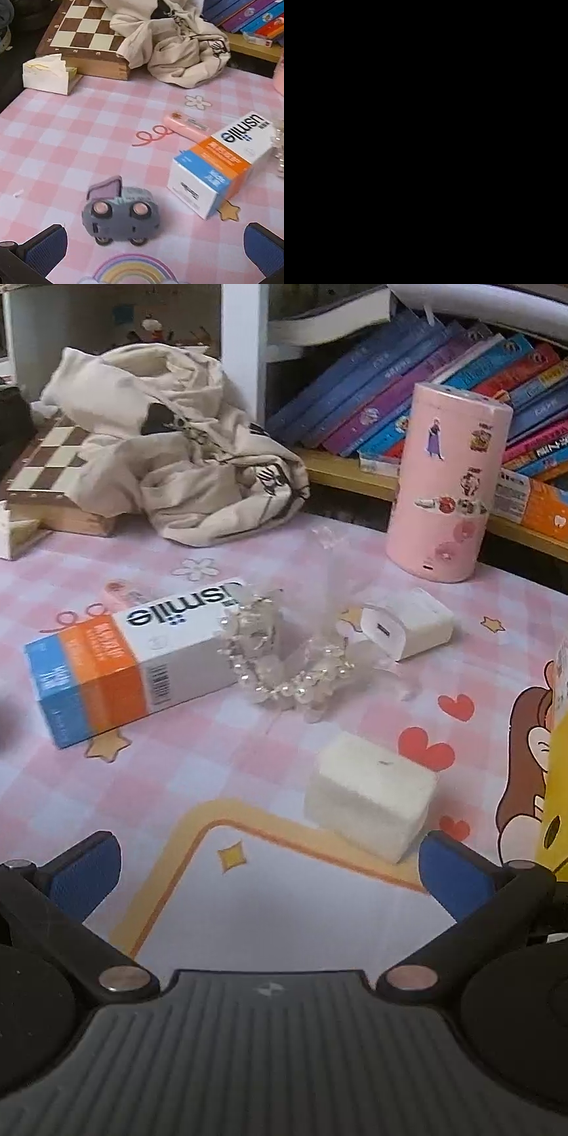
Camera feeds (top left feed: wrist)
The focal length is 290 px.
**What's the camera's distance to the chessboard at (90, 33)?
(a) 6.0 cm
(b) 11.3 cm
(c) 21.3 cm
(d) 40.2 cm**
(d)

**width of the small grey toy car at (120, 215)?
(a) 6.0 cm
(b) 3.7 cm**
(a)

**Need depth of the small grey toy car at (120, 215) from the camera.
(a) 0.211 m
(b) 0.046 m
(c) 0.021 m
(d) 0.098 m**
(a)

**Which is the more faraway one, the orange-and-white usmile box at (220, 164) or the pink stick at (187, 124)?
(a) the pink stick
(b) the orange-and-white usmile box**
(a)

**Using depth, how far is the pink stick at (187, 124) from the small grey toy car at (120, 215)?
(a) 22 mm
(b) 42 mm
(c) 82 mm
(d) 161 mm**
(d)

